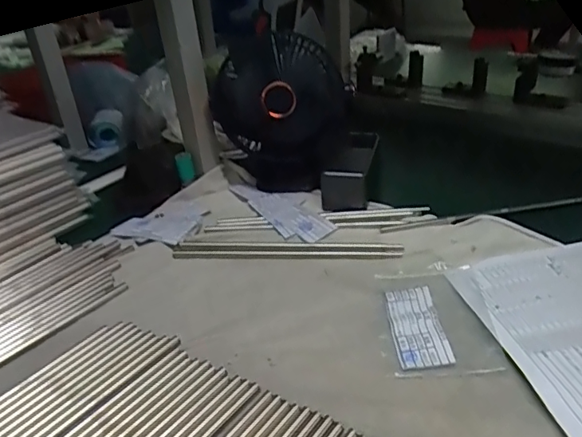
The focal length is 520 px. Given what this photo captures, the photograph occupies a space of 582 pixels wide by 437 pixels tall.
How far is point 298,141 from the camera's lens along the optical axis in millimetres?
673

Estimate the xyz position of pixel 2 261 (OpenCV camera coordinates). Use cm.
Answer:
(-31.8, 4.7, 57.9)

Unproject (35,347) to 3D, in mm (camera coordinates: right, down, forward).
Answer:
(-220, 111, 452)

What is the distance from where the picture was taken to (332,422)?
1.169 ft

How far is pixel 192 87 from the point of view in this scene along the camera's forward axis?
621mm

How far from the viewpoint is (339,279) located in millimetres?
505

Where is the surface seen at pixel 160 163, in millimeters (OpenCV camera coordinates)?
(-224, -94, 901)

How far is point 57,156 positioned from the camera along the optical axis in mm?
602

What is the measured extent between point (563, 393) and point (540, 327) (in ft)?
0.216

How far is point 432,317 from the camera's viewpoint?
0.441m

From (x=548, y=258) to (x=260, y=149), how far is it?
1.194 feet

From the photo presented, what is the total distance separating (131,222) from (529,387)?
18.32 inches

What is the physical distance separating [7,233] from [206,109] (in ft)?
0.883

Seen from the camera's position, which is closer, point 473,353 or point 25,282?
point 473,353

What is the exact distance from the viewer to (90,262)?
21.89 inches

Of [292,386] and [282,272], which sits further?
[282,272]

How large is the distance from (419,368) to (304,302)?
0.420 feet

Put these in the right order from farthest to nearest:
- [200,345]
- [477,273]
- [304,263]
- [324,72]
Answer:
[324,72]
[304,263]
[477,273]
[200,345]

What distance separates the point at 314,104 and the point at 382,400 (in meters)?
0.388

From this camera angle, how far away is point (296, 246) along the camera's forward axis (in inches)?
21.57

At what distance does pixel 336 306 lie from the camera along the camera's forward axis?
476 mm

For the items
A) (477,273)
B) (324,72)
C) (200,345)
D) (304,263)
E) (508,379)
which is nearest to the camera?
(508,379)

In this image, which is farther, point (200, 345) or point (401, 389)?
point (200, 345)
